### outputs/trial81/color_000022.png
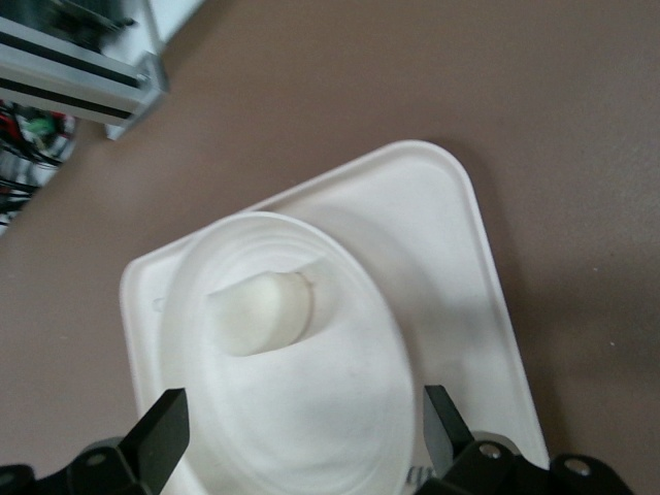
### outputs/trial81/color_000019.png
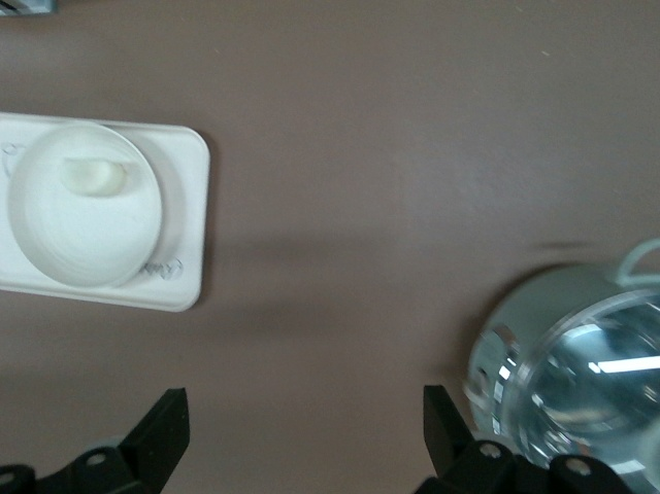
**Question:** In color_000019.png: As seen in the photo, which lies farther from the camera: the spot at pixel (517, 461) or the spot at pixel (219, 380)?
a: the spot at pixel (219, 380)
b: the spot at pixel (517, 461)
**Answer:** a

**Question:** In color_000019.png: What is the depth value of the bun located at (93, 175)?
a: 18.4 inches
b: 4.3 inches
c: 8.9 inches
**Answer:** a

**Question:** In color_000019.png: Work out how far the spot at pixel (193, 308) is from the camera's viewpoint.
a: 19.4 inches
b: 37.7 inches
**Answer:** a

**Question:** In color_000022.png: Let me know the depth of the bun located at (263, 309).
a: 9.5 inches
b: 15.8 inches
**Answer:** a

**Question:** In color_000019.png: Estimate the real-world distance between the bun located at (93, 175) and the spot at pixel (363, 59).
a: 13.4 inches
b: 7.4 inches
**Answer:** a

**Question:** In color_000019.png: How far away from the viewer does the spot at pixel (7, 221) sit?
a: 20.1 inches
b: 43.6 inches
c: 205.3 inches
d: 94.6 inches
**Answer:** a

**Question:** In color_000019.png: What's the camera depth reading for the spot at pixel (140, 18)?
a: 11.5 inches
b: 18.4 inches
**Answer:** b

